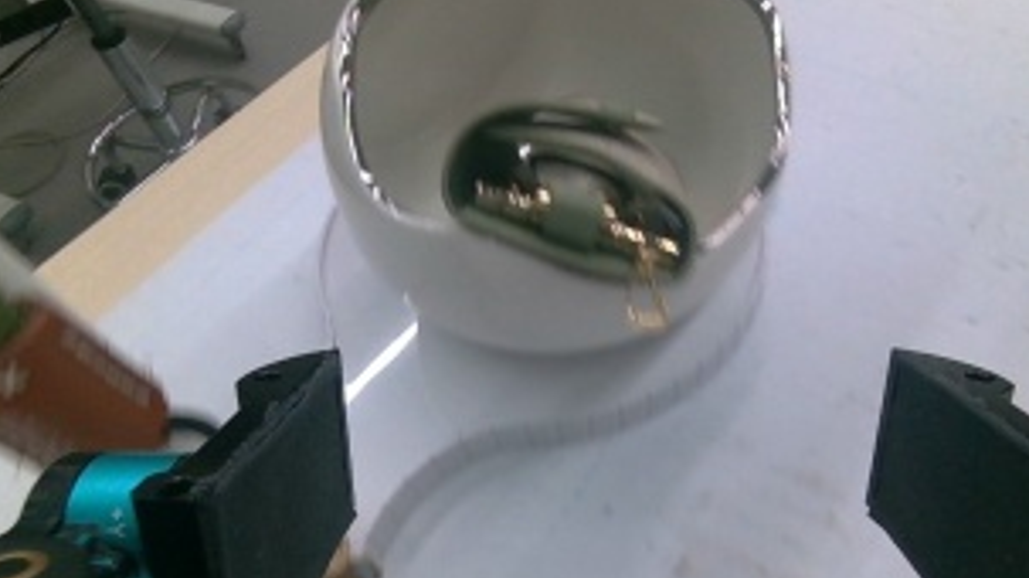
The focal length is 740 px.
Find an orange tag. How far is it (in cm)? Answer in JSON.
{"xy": [32, 389], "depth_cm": 11.0}
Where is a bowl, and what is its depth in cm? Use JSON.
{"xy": [405, 134], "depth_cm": 22.8}
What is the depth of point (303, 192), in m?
0.31
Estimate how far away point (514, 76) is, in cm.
25.7
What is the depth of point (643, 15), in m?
0.24
